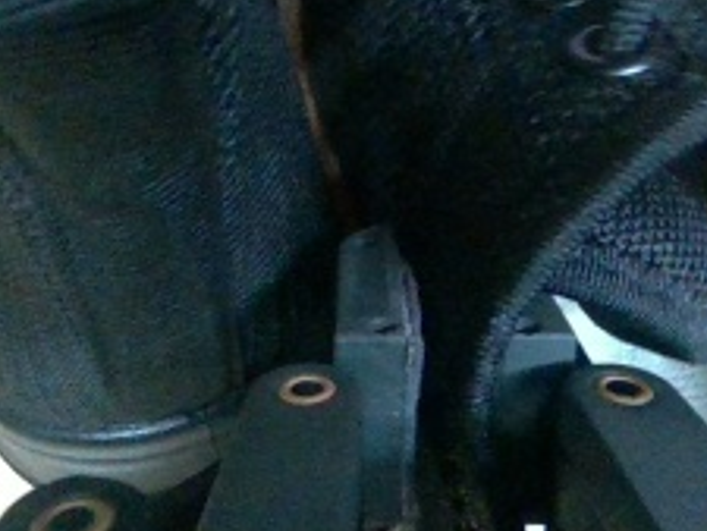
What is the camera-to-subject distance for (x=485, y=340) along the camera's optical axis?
8.0 cm

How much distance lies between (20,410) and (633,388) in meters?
0.088

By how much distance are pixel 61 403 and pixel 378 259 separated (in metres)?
0.052

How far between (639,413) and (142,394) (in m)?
0.069

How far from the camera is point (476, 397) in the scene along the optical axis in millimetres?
81

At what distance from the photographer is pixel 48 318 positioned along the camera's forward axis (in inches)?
3.45

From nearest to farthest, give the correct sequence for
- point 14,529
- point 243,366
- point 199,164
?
point 14,529 → point 199,164 → point 243,366

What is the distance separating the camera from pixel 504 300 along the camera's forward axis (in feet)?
0.264

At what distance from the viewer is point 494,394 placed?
8.1cm

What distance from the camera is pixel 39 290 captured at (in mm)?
83

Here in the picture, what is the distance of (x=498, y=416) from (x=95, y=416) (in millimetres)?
61

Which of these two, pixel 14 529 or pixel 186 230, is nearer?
pixel 14 529

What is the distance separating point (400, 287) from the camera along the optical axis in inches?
3.46

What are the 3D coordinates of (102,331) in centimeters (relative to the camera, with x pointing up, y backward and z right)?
(-0.9, -9.0, -3.3)

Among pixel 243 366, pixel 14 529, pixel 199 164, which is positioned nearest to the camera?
pixel 14 529

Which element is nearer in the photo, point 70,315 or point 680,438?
point 680,438

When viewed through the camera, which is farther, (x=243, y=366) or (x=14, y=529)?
(x=243, y=366)

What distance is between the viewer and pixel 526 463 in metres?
0.082

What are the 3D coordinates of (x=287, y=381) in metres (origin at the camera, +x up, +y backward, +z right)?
(-0.013, -0.074, -0.007)

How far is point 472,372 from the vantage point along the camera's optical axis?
81 mm

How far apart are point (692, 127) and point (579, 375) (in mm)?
33

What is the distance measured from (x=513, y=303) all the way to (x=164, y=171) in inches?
1.67

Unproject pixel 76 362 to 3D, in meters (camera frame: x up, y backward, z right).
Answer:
(-0.013, -0.094, -0.038)
